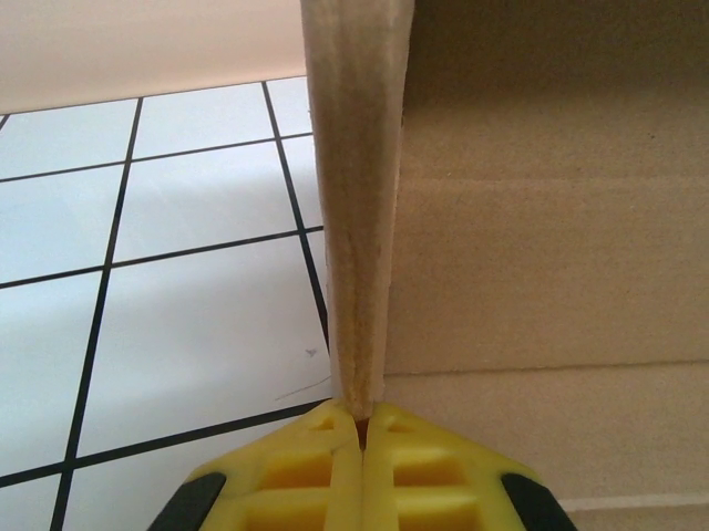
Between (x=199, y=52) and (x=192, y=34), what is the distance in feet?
0.047

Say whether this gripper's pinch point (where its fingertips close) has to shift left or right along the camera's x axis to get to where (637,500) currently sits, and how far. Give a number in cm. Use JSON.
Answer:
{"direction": "right", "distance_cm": 9.0}

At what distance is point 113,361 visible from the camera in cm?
18.0

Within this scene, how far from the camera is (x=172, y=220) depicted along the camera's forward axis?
0.799 feet

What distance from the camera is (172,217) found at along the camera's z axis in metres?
0.245

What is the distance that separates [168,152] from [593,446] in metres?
0.287

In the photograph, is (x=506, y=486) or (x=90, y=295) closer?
(x=506, y=486)

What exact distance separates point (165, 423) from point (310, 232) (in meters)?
0.115

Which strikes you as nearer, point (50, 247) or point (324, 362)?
point (324, 362)

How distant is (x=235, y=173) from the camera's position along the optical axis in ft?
0.901

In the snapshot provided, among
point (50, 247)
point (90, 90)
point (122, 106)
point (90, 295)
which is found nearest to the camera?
point (90, 295)

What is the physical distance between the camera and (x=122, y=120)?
328mm

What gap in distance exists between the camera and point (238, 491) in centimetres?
6.0

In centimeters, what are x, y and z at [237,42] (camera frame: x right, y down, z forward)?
(-9.9, -19.5, 37.6)

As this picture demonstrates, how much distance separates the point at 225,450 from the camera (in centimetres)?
15.4

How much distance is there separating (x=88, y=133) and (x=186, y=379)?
0.236 m

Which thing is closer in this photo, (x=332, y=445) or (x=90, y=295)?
(x=332, y=445)

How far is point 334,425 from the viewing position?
81 millimetres

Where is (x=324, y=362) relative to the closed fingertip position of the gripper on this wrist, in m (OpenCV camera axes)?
(-0.013, 0.004, 0.084)

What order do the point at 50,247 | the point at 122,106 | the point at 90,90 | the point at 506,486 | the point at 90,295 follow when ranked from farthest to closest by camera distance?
the point at 90,90
the point at 122,106
the point at 50,247
the point at 90,295
the point at 506,486

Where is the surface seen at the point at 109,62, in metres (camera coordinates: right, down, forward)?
(-0.204, -0.173, 0.364)

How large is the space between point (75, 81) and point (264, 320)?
1.039ft

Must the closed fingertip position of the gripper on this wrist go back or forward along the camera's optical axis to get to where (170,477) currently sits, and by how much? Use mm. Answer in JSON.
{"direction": "forward", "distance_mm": 54}

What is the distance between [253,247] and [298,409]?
9.5 cm

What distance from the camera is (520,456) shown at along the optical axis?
0.456ft

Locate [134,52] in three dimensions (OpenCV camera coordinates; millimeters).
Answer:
(-182, -181, 363)

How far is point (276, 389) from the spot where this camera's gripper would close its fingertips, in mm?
83
